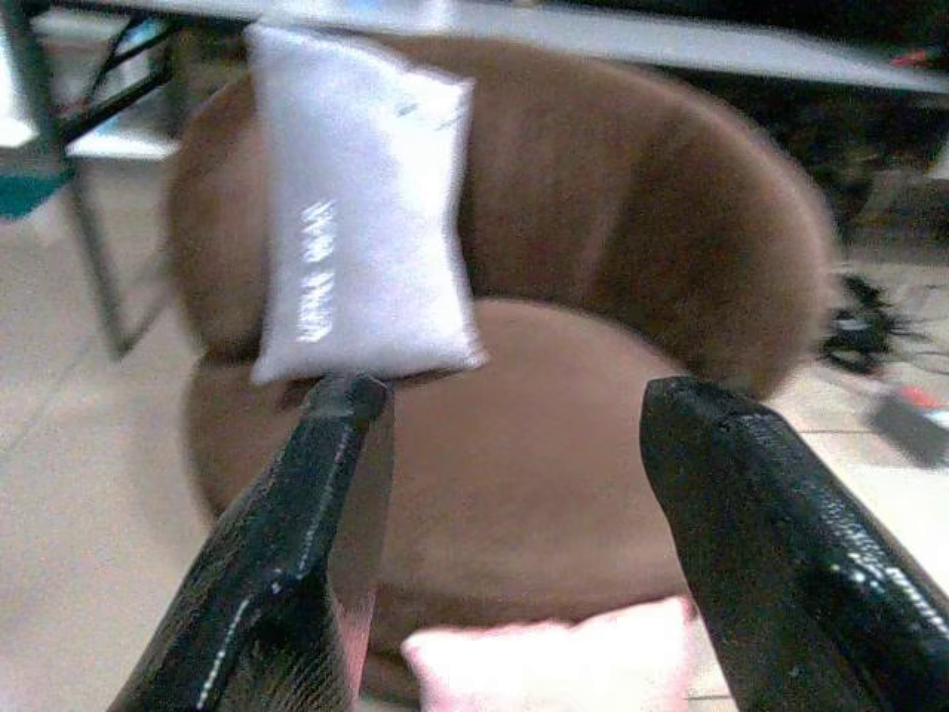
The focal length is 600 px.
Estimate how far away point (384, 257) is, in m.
0.640
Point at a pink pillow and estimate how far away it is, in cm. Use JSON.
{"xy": [549, 662], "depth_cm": 50.7}
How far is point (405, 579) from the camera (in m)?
0.521
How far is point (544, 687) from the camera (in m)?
0.493
